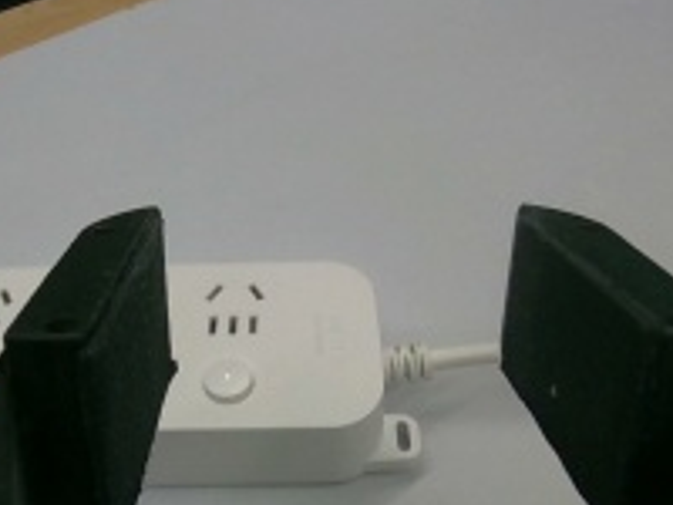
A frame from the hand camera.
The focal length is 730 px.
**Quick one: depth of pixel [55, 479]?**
About 7.9 cm

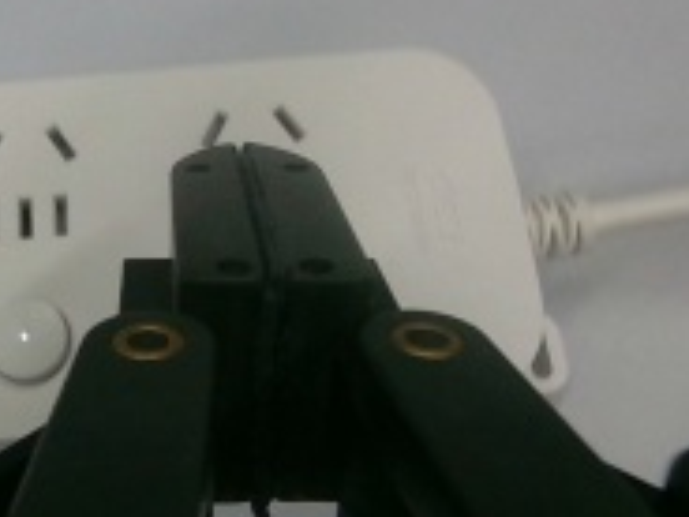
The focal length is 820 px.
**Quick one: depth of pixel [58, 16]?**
About 18.6 cm

